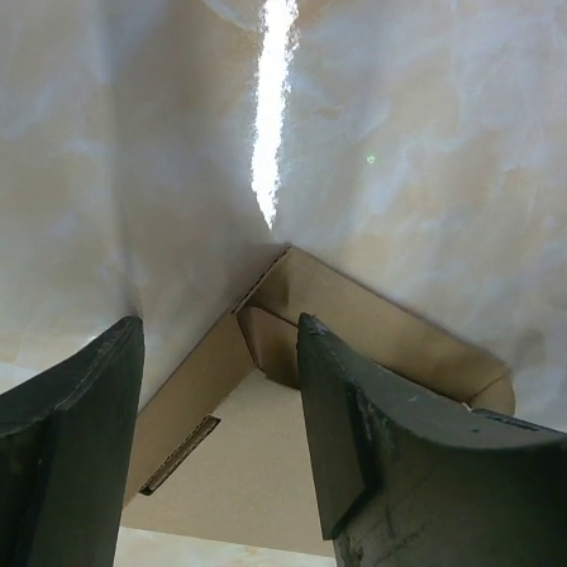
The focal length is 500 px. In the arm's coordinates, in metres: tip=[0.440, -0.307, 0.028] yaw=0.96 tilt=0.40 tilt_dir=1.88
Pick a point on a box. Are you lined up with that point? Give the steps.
Box: at (222, 472)
Spot straight below the gripper: (218, 327)
Gap right in the picture ≈ -0.004 m
Gap up in the picture ≈ -0.044 m
Picture right, in the arm's axes = (cos(yaw), sin(yaw)) = (cos(0.96), sin(0.96)) = (0.574, 0.819)
Picture up, in the arm's axes = (-sin(yaw), cos(yaw)) = (-0.819, 0.574)
Move = gap right × picture right + gap up × picture up = -0.004 × (0.574, 0.819) + (-0.044) × (-0.819, 0.574) = (0.034, -0.029) m
New position = tip + move = (0.440, -0.307) + (0.034, -0.029) = (0.474, -0.336) m
Length of the move = √(0.034² + (-0.029)²) = 0.045 m
Lined up (within 0.02 m)? 0.045 ≥ 0.02, so no
